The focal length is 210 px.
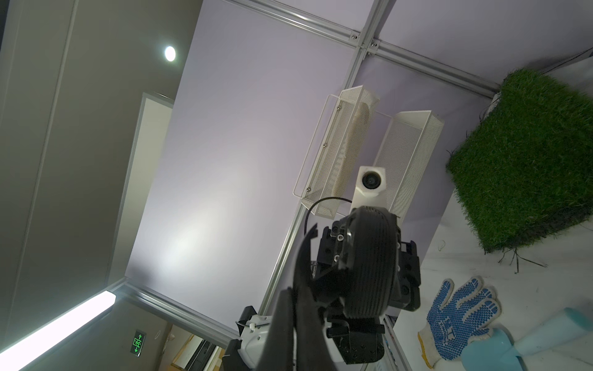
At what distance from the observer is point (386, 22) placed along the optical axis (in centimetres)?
54.2

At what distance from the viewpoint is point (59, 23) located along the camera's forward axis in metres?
1.129

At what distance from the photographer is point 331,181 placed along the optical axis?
1.778 feet

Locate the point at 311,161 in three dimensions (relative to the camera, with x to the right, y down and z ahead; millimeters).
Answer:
(63, -61, 687)

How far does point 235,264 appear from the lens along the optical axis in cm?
75.9

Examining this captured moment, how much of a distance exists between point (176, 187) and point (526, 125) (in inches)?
38.04

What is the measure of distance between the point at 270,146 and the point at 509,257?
62.6 cm

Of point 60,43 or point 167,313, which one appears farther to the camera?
point 60,43

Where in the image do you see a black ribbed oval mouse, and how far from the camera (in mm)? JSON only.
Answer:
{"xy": [369, 260], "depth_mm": 107}

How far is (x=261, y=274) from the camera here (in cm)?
75.0

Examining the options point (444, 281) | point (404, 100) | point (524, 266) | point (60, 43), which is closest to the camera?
point (524, 266)

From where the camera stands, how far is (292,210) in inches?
28.13

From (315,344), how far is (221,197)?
73.0 cm

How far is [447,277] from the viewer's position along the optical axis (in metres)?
0.516

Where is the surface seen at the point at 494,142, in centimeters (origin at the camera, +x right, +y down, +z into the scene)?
(47.2, -8.5, 48.5)

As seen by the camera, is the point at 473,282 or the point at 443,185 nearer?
the point at 473,282

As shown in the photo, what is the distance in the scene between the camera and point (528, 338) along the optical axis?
0.304 metres

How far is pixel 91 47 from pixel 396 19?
5.773 ft
